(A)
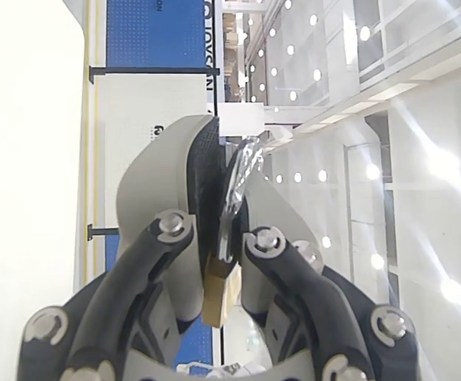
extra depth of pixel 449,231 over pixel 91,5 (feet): 15.0
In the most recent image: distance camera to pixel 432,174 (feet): 25.2
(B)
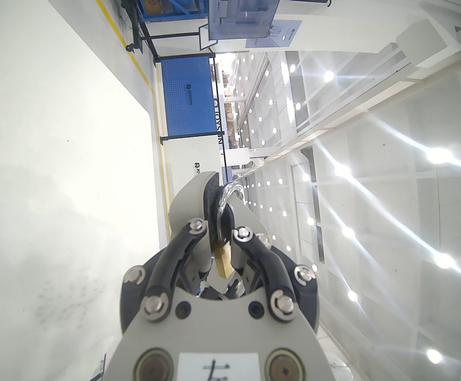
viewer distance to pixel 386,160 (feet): 18.9
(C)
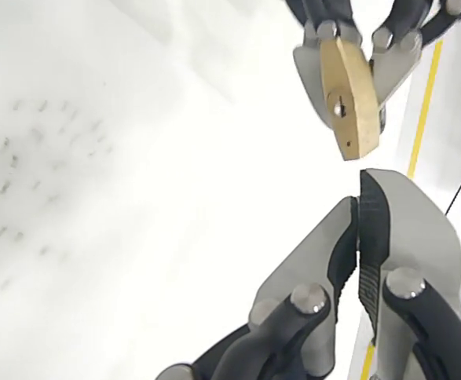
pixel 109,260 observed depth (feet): 1.0
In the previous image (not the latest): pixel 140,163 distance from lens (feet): 1.8
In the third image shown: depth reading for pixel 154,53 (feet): 1.0
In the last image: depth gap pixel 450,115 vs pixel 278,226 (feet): 6.3
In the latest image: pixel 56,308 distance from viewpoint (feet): 0.9
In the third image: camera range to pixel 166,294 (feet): 1.1
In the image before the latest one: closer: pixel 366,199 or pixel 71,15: pixel 71,15
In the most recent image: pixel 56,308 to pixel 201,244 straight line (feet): 0.4
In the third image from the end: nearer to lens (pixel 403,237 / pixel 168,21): pixel 168,21
